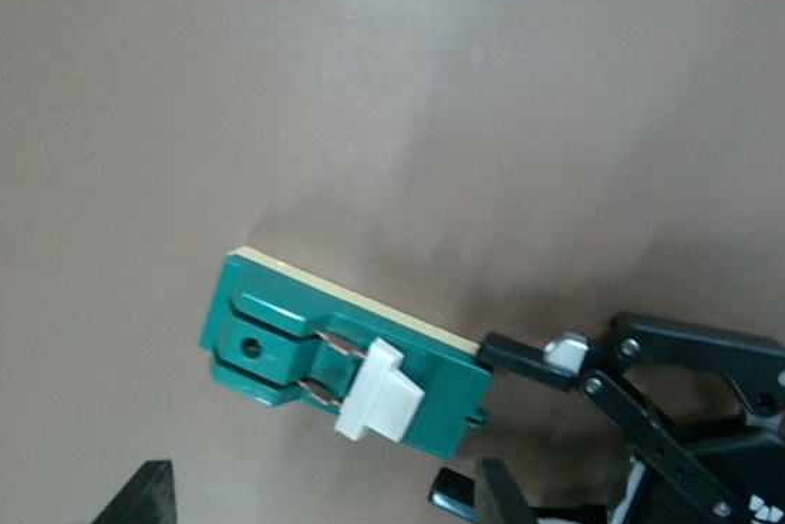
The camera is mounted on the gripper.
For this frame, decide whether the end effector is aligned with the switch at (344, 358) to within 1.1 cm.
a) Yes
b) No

b) No

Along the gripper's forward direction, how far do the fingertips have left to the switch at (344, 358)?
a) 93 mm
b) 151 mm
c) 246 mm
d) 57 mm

d) 57 mm

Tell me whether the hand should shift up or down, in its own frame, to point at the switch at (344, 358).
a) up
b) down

a) up

